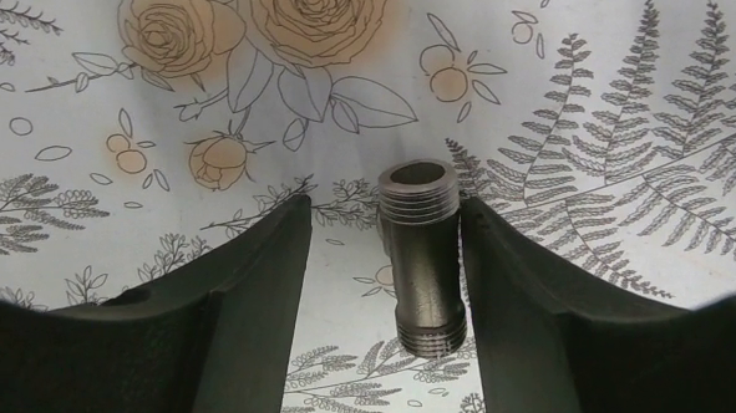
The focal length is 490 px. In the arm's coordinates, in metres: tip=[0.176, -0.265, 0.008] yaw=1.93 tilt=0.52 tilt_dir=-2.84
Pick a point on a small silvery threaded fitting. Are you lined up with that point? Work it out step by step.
Small silvery threaded fitting: at (419, 192)
Where the gripper would land: (382, 206)
Gap right in the picture ~ 0.009 m
Gap up in the picture ~ 0.014 m
Picture right, in the arm's axes = (cos(yaw), sin(yaw)) = (cos(1.93), sin(1.93)) = (-0.352, 0.936)
Picture up, in the arm's axes = (-sin(yaw), cos(yaw)) = (-0.936, -0.352)
Move = gap right * picture right + gap up * picture up = 0.009 * (-0.352, 0.936) + 0.014 * (-0.936, -0.352) = (-0.016, 0.003) m
Goal = tip + move = (0.176, -0.265) + (-0.016, 0.003) = (0.160, -0.262) m
Distance to move = sqrt((-0.016)**2 + 0.003**2) = 0.016 m
Lined up (within 0.02 m)? 0.016 < 0.02, so yes
